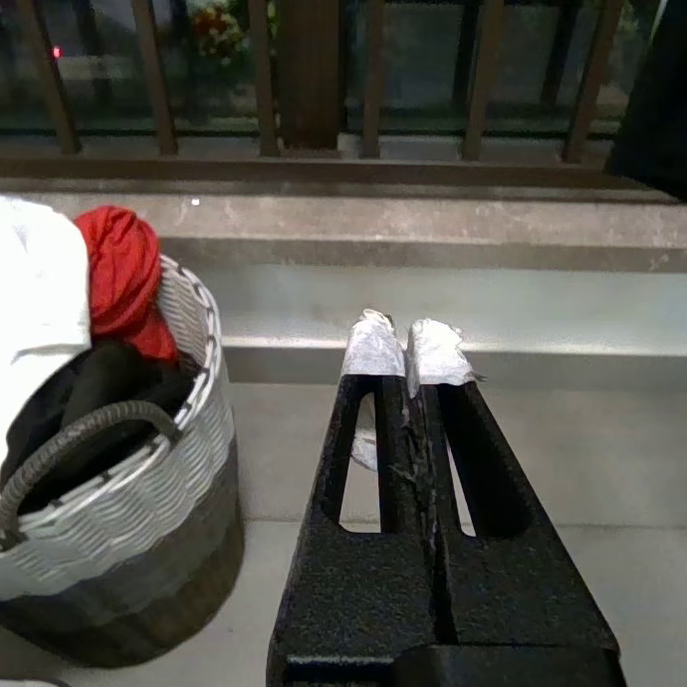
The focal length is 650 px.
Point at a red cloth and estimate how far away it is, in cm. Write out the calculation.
Position in the image: (121, 270)
Opposite edges: (89, 291), (160, 279)
Size in pixels = √((160 - 89)² + (291 - 279)²) = 72 px
Actual size ≈ 7.1 cm
Distance = focal length · actual size / size in pixels = 650 · 7.1 / 72 = 64.1 cm
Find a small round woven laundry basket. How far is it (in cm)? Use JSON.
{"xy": [144, 517], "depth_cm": 51.6}
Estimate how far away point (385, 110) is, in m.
0.803
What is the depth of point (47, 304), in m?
0.564
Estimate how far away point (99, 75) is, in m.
0.795
